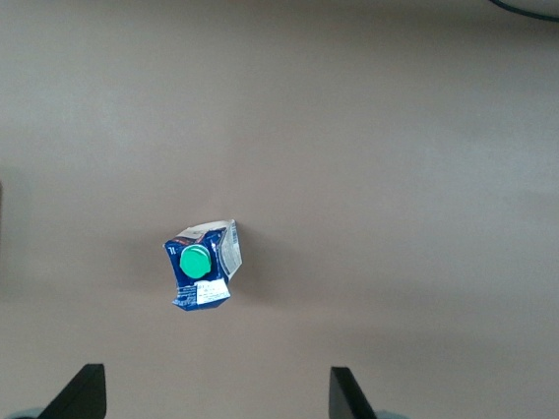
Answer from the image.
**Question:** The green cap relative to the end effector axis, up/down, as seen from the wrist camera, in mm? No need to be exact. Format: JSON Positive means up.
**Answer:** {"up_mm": 4}

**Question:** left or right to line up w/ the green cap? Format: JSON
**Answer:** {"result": "left"}

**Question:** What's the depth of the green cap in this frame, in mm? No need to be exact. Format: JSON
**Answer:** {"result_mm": 409}

